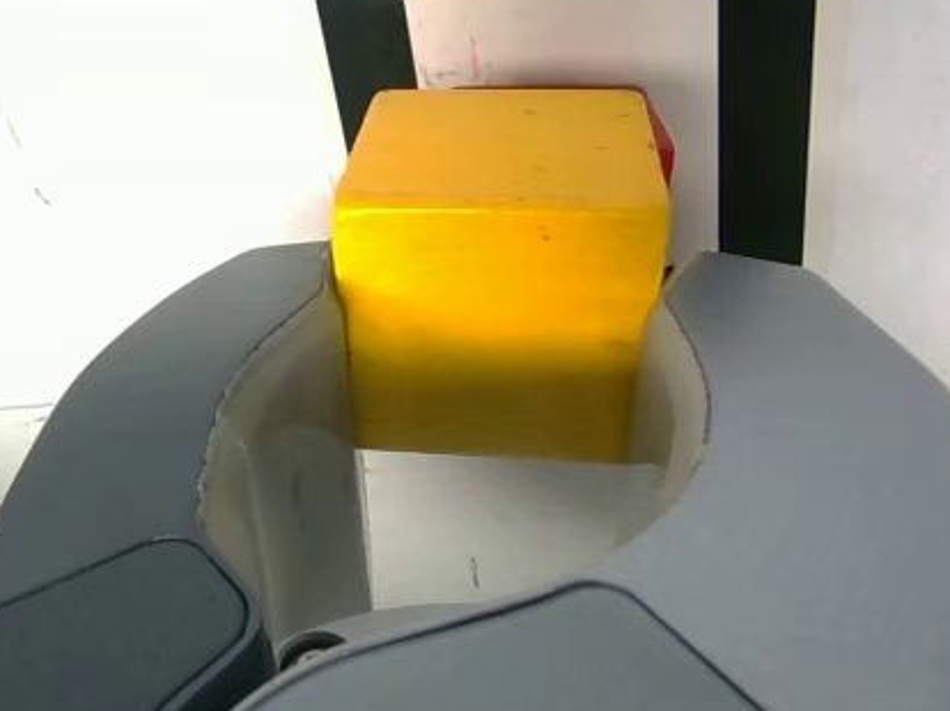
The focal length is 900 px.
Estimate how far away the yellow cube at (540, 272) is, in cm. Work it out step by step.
Physical span ~ 3.9 cm
Edges: (334, 266), (664, 276)
Span in the image = sqrt((664 - 334)**2 + (276 - 266)**2) = 330 px
Distance = focal length * physical span / span in the image = 900 * 3.9 / 330 = 10.6 cm
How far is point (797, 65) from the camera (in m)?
0.181
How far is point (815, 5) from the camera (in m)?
0.175
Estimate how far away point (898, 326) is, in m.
0.206
